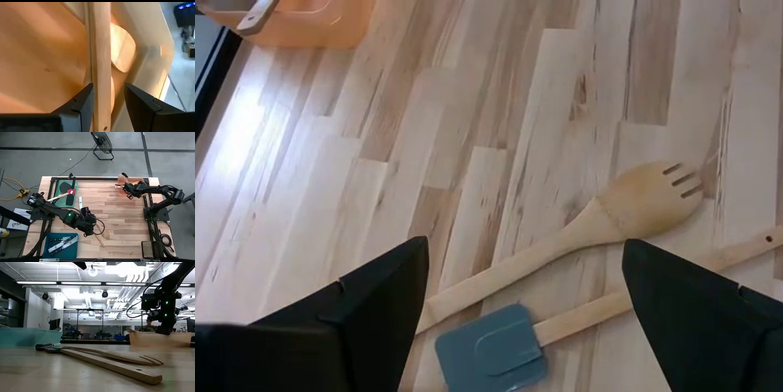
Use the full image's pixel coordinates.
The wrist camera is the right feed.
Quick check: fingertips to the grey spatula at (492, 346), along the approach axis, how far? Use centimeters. ~13.6 cm
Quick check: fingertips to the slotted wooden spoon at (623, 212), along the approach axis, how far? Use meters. ~0.179 m
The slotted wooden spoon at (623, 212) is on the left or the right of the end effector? right
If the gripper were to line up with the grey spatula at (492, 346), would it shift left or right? left
